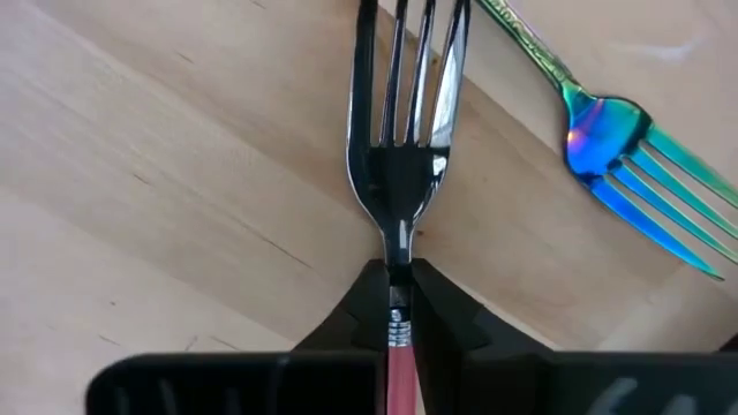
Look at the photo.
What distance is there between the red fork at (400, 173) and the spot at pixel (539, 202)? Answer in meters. Around 0.037 m, point to point.
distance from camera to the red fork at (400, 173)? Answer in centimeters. 8.8 cm, roughly.
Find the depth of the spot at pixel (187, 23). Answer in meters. Maybe 0.078 m.
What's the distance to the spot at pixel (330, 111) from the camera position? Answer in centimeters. 8.5 cm or so.
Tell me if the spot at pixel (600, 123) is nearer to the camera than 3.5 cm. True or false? false
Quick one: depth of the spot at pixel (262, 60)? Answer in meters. Its depth is about 0.081 m.
